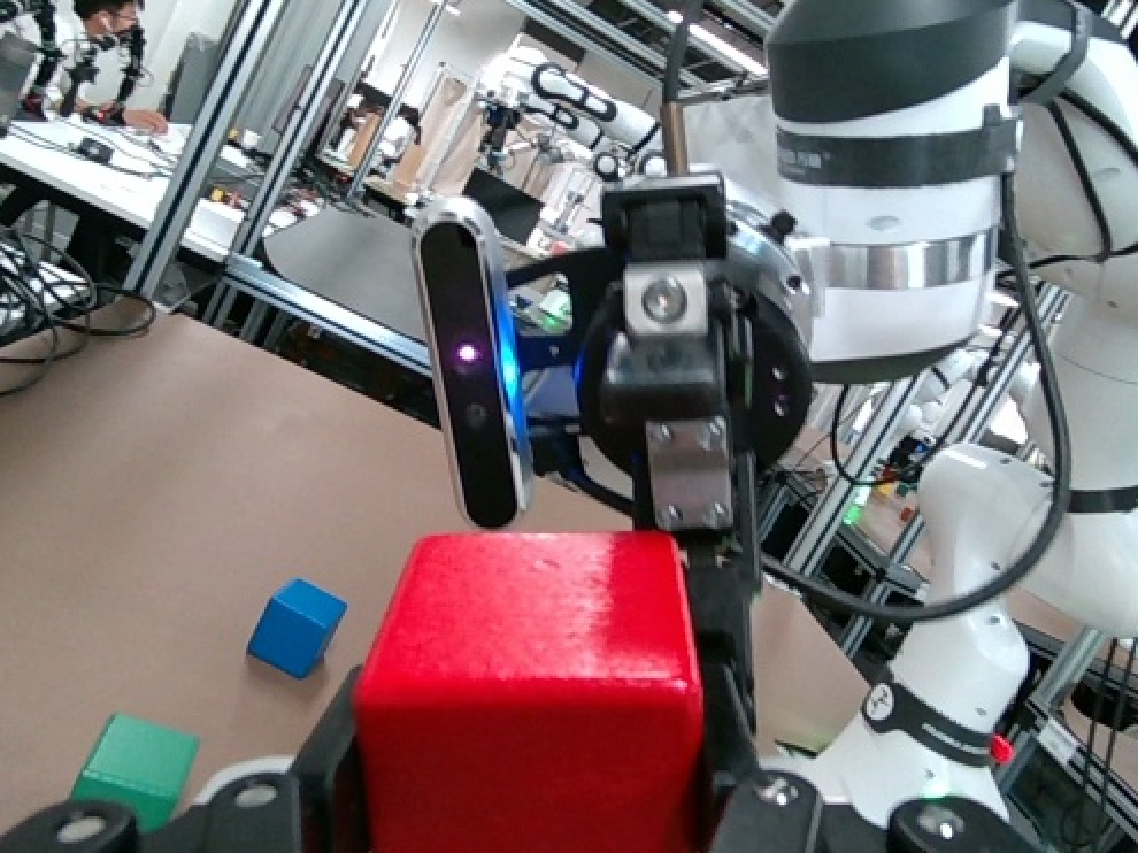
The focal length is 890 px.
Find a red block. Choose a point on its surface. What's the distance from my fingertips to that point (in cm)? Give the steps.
Where the fingertips would meet: pixel (537, 712), depth: about 16.4 cm
Red block: pixel (527, 693), depth: about 12.3 cm
Forward = object depth - fingertip depth = 12.3 - 16.4 = -4.1 cm
Right of the fingertips: about 0.1 cm
Down from the fingertips: about -1.8 cm
Total distance = sqrt(forward^2 + right^2 + down^2) = sqrt((-4.1)^2 + 0.1^2 + (-1.8)^2) = 4.5 cm
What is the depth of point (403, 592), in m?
0.14
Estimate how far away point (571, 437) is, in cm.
24.0
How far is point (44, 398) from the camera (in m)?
0.93
